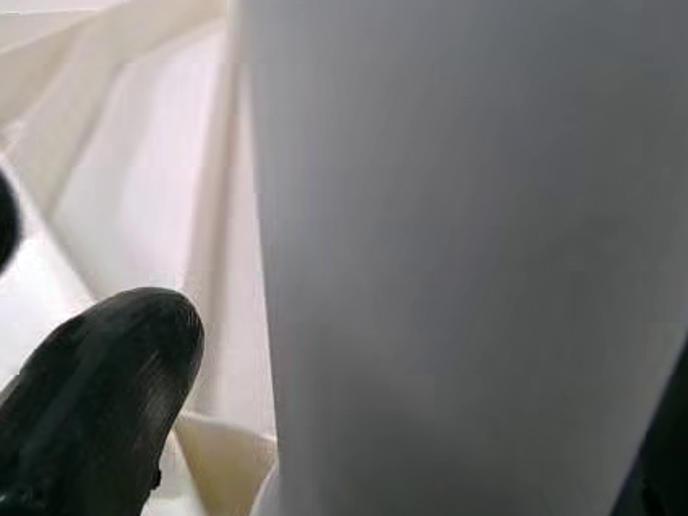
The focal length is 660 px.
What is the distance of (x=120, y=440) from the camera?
69 millimetres

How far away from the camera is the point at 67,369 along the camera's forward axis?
0.219 ft

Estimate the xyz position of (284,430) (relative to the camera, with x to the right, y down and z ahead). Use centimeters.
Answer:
(-0.6, 1.7, 6.7)

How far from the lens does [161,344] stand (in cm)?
8.3

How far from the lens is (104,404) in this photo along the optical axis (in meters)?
0.070

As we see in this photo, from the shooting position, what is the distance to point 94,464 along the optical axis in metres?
0.064

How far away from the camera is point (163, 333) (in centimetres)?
8.4

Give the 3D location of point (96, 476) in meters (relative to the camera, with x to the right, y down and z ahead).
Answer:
(-0.024, 0.021, 0.063)

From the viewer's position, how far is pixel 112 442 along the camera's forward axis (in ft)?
0.220

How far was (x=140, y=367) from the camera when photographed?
0.258 feet

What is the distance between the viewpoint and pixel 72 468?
0.200 feet

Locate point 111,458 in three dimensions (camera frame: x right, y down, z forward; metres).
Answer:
(-0.023, 0.020, 0.066)
